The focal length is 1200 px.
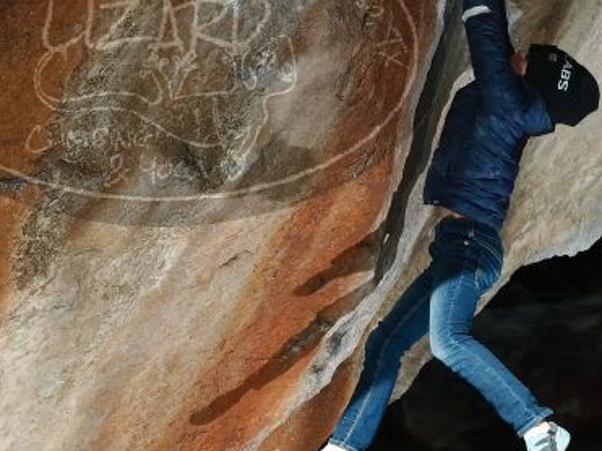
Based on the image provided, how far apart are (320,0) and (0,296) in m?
1.31

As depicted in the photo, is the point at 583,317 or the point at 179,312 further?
the point at 583,317

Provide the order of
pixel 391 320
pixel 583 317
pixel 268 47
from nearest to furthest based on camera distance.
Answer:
1. pixel 268 47
2. pixel 391 320
3. pixel 583 317

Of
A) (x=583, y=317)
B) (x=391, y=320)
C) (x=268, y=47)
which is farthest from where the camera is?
(x=583, y=317)

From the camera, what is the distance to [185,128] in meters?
3.53

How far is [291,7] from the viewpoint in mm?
3468

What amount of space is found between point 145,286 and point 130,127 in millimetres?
672

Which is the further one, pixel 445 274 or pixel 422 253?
pixel 422 253

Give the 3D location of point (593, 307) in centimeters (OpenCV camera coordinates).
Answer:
(189, 53, 807)

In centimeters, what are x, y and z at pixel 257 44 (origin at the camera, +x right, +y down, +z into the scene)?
(-13, -52, 347)

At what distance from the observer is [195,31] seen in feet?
11.0

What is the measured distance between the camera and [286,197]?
3.94 m

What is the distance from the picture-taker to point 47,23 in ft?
10.3

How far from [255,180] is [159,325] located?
65 centimetres

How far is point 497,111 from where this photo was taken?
12.6 feet

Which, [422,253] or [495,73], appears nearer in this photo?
[495,73]

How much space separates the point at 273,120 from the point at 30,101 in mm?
797

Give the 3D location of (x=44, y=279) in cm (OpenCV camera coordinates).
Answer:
(-79, 17, 366)

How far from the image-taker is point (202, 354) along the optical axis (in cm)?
433

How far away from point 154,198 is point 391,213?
1.03 m

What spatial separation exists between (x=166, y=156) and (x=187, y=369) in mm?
1076

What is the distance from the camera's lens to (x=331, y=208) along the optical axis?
13.5ft

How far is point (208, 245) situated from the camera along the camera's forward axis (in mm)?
3909
